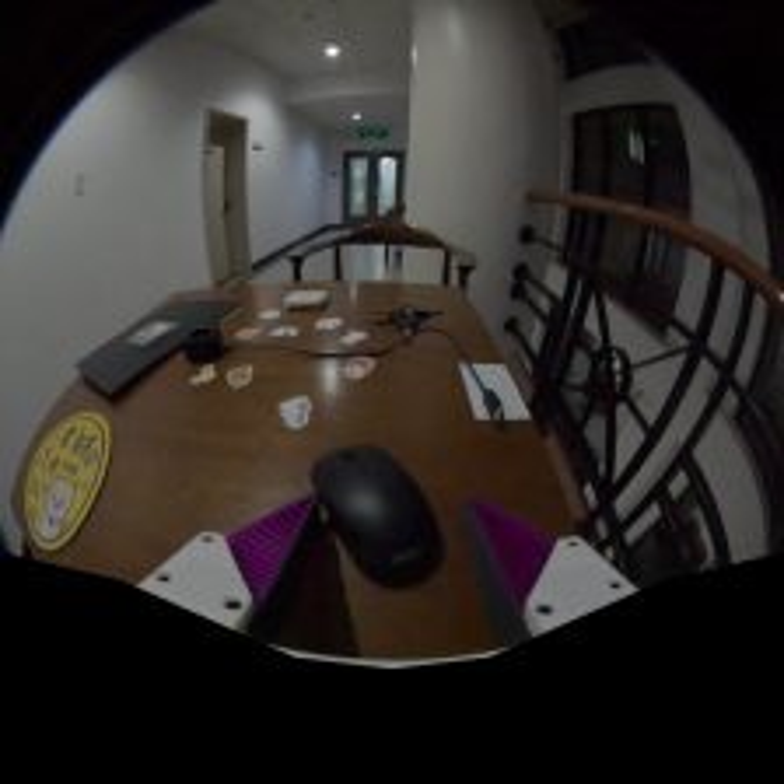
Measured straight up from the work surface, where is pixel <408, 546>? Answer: 3.0 centimetres
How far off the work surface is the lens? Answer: 18.7 centimetres
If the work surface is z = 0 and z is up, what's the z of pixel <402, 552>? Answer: 3.0 centimetres
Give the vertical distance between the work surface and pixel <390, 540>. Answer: 3.3 centimetres
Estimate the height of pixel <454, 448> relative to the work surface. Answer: 0.0 centimetres
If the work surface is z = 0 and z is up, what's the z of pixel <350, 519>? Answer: 2.8 centimetres
